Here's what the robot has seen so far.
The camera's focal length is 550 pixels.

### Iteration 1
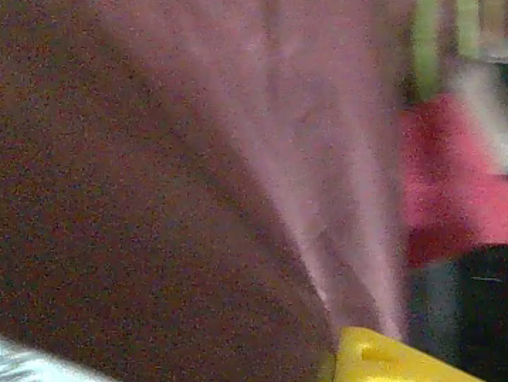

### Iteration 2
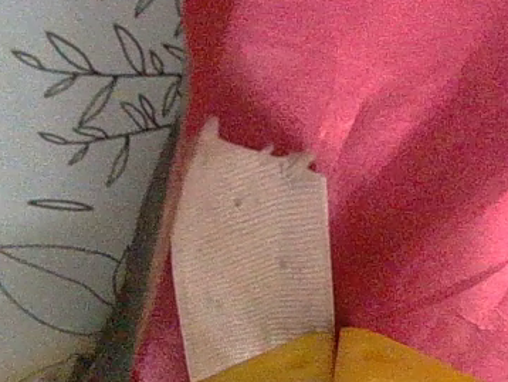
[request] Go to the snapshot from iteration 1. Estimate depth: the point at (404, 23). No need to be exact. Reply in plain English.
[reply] 24 centimetres, roughly.
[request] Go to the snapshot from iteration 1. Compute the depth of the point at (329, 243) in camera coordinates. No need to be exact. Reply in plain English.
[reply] 21 centimetres.
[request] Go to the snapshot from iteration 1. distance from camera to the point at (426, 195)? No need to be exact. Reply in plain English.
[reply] That's 23 centimetres.
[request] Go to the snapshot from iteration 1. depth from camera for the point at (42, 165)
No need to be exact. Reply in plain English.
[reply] 16 centimetres from the camera.
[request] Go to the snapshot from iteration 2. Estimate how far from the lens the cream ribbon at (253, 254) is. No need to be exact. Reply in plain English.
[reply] Approximately 9 centimetres.
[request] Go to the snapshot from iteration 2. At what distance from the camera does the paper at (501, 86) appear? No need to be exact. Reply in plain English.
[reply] Somewhere near 8 centimetres.
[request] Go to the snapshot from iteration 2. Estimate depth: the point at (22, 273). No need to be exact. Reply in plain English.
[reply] It's about 8 centimetres away.
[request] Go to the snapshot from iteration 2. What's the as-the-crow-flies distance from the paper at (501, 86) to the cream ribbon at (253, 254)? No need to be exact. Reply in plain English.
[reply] 5 centimetres
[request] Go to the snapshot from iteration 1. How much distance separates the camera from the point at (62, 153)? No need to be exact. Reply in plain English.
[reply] 16 centimetres or so.
